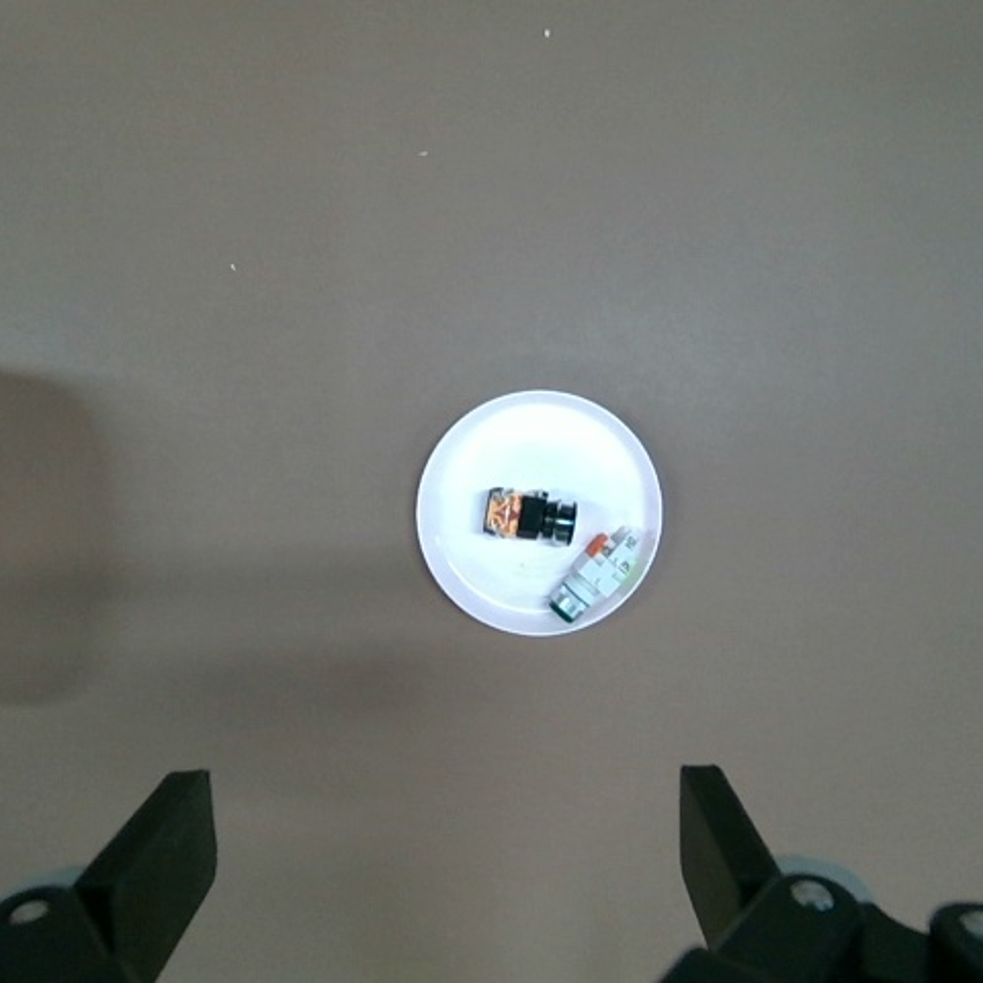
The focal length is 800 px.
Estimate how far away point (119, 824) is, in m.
0.62
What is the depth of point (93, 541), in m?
0.61
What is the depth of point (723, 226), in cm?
60.0
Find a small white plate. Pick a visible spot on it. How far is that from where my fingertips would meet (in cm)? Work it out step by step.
Where the fingertips would meet: at (445, 783), depth ≈ 16.4 cm
Small white plate: at (556, 441), depth ≈ 60.5 cm
Forward = object depth - fingertip depth = 60.5 - 16.4 = 44.1 cm
Right of the fingertips ≈ 5.5 cm
Down from the fingertips ≈ -10.0 cm
Straight-line distance = √(forward² + right² + down²) = √(44.1² + 5.5² + (-10.0)²) = 45.6 cm
